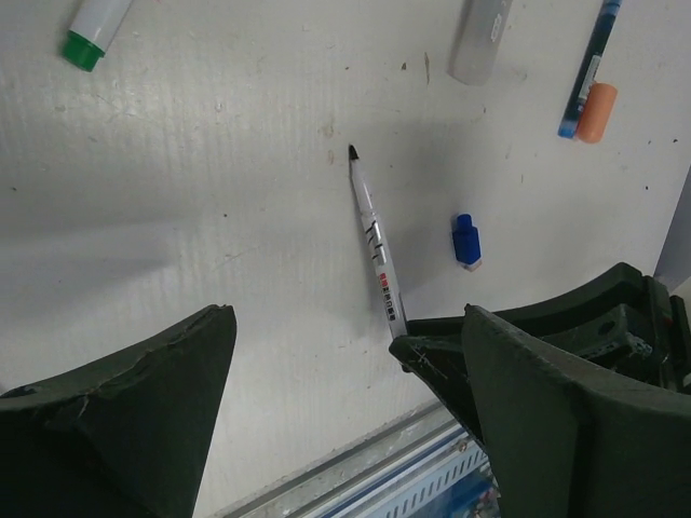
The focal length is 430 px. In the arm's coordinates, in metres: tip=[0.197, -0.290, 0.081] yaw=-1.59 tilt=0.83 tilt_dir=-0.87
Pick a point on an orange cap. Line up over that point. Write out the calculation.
Orange cap: at (598, 108)
Spot straight below the gripper: (259, 263)
Offset right in the image ≈ 0.268 m
Offset up in the image ≈ 0.066 m
Image right, in the arm's axes = (cos(yaw), sin(yaw)) = (cos(-1.59), sin(-1.59)) = (-0.019, -1.000)
Image up, in the arm's axes = (-sin(yaw), cos(yaw)) = (1.000, -0.019)
Move = offset right × image right + offset up × image up = 0.268 × (-0.019, -1.000) + 0.066 × (1.000, -0.019) = (0.061, -0.269) m
Goal = tip + move = (0.197, -0.290) + (0.061, -0.269) = (0.258, -0.559) m
Distance to move = √(0.061² + (-0.269)²) = 0.276 m
Lined up to begin with (within 0.02 m)? 0.276 ≥ 0.02, so no
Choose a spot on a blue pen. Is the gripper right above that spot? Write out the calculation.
Blue pen: at (603, 21)
Spot straight below the gripper: (259, 263)
Offset right in the image ≈ 0.270 m
Offset up in the image ≈ 0.124 m
Image right, in the arm's axes = (cos(yaw), sin(yaw)) = (cos(-1.59), sin(-1.59)) = (-0.019, -1.000)
Image up, in the arm's axes = (-sin(yaw), cos(yaw)) = (1.000, -0.019)
Move = offset right × image right + offset up × image up = 0.270 × (-0.019, -1.000) + 0.124 × (1.000, -0.019) = (0.119, -0.272) m
Goal = tip + move = (0.197, -0.290) + (0.119, -0.272) = (0.316, -0.562) m
Distance to move = √(0.119² + (-0.272)²) = 0.297 m
Lined up (within 0.02 m)? 0.297 ≥ 0.02, so no
